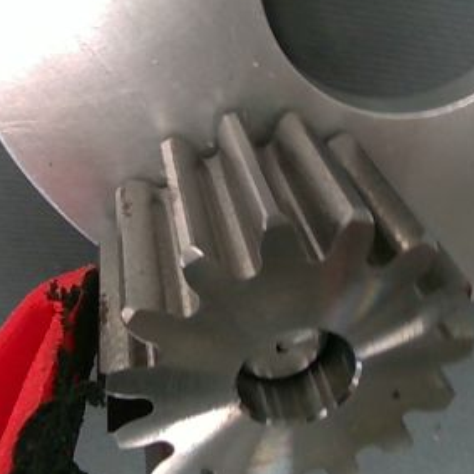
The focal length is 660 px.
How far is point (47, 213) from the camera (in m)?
0.11
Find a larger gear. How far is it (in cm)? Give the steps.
Location: (282, 309)
Edge pixels: (103, 308), (463, 308)
Span in pixels = 463 − 103 = 360 px
Actual span ≈ 4.6 cm
Depth = focal length × actual span ÷ span in pixels = 660 × 4.6 ÷ 360 = 8.4 cm
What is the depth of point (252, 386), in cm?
8.7
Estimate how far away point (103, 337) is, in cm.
8.1
